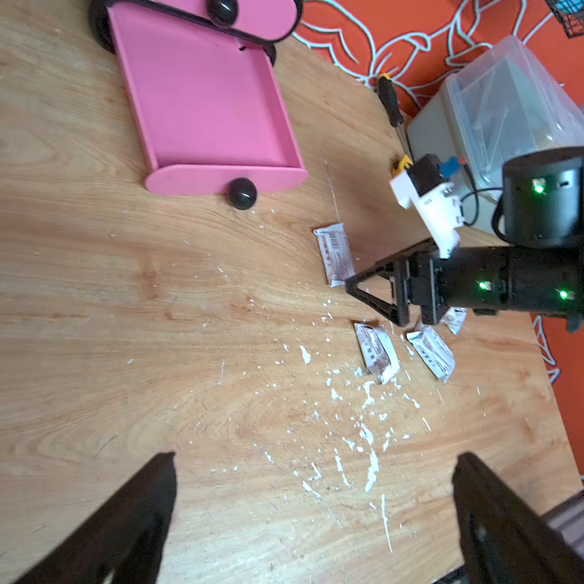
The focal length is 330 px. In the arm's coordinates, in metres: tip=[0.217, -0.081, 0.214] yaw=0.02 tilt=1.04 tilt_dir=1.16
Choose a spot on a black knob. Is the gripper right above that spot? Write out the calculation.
Black knob: at (226, 21)
Where the gripper would land: (152, 453)
Offset right in the picture ≈ -0.018 m (measured parallel to the ground, though from here the point appears right of the landing spot)
Offset up in the picture ≈ 0.358 m
Picture right, in the arm's axes = (cos(yaw), sin(yaw)) = (cos(0.02), sin(0.02)) = (1.000, 0.020)
Picture up, in the arm's axes = (-sin(yaw), cos(yaw)) = (-0.020, 1.000)
Move = offset right × picture right + offset up × picture up = -0.018 × (1.000, 0.020) + 0.358 × (-0.020, 1.000) = (-0.025, 0.358) m
Target = tip + move = (0.217, -0.081) + (-0.025, 0.358) = (0.192, 0.277) m
Distance to move = √((-0.025)² + 0.358²) = 0.359 m
Lined up (within 0.02 m)? 0.359 ≥ 0.02, so no
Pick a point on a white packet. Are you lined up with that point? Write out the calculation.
White packet: at (381, 361)
Where the gripper would land: (152, 453)
Offset right in the picture ≈ 0.224 m
Offset up in the picture ≈ 0.087 m
Picture right, in the arm's axes = (cos(yaw), sin(yaw)) = (cos(0.02), sin(0.02)) = (1.000, 0.020)
Picture up, in the arm's axes = (-sin(yaw), cos(yaw)) = (-0.020, 1.000)
Move = offset right × picture right + offset up × picture up = 0.224 × (1.000, 0.020) + 0.087 × (-0.020, 1.000) = (0.222, 0.091) m
Target = tip + move = (0.217, -0.081) + (0.222, 0.091) = (0.439, 0.010) m
Distance to move = √(0.222² + 0.091²) = 0.240 m
Lined up (within 0.02 m)? 0.240 ≥ 0.02, so no
